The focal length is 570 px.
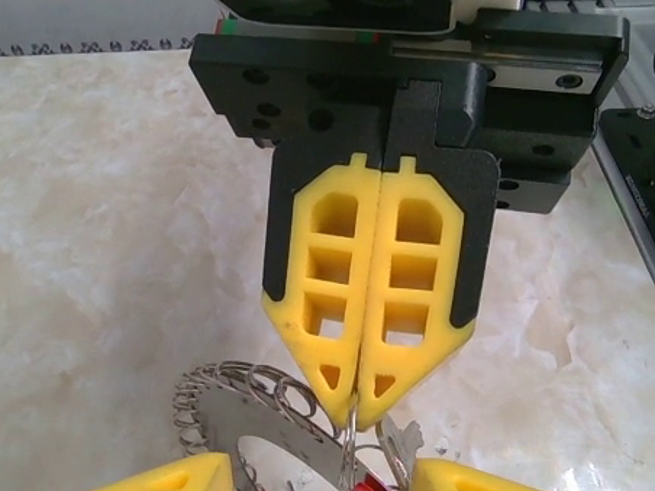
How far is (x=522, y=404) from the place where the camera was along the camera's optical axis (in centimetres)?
30.4

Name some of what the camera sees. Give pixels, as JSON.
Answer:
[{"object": "keyring", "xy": [225, 387]}]

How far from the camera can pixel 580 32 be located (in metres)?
0.129

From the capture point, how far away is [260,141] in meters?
0.178

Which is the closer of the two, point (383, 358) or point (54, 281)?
point (383, 358)

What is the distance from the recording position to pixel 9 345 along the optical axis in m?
0.344

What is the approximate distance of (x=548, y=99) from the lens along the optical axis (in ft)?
0.486

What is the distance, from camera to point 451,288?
0.127 metres

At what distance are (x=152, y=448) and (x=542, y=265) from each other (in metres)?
0.262

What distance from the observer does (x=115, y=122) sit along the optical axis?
504 mm

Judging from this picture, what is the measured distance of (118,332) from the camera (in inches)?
13.70

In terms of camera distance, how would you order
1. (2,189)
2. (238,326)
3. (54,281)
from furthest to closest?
1. (2,189)
2. (54,281)
3. (238,326)

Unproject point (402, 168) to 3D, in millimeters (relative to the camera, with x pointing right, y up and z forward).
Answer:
(17, 17, 129)

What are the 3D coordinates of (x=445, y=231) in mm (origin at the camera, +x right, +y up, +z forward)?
(26, 3, 127)

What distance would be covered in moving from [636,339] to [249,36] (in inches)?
11.58

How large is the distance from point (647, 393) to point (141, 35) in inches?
24.20

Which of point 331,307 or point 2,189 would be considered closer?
point 331,307

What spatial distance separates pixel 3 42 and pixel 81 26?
0.332 feet
